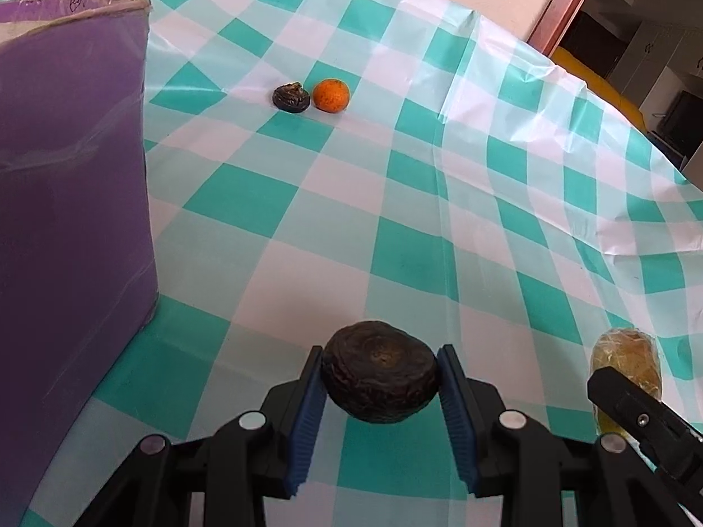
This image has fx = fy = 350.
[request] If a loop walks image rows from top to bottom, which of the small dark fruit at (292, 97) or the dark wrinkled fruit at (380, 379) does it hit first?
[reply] the small dark fruit
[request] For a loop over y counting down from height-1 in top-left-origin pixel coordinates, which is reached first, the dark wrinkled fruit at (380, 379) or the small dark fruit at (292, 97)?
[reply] the dark wrinkled fruit
